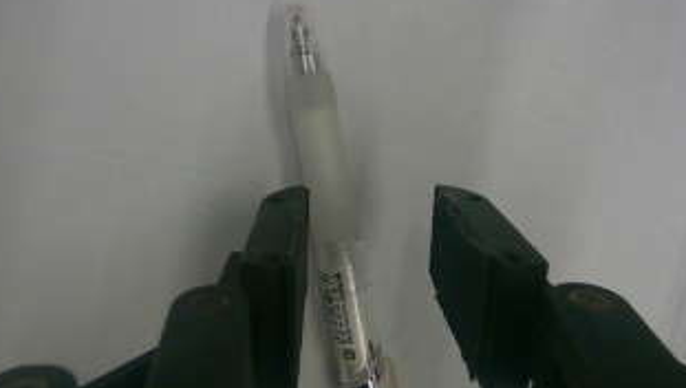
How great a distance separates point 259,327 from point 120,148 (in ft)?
0.201

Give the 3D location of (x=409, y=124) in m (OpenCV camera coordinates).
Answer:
(0.017, -0.018, 0.127)

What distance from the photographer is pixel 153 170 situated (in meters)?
0.110

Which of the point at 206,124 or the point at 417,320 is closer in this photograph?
the point at 206,124

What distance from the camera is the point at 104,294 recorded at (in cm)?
11.0

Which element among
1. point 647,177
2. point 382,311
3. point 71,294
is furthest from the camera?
point 647,177

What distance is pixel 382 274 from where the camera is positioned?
129 mm

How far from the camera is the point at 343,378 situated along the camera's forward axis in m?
0.101

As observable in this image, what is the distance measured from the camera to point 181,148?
0.367ft

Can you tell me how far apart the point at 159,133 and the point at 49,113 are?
2.3 centimetres

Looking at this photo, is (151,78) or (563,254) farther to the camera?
(563,254)

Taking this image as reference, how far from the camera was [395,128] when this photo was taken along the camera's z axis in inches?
4.95

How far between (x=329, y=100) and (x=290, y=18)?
0.072 feet

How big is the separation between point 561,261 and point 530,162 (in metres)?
0.032

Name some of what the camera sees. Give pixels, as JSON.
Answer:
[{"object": "clear pen", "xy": [329, 223]}]

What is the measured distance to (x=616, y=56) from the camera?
14.3 centimetres

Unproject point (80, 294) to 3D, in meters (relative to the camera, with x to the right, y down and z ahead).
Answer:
(-0.061, 0.023, 0.109)

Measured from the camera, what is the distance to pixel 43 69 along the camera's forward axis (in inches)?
4.02
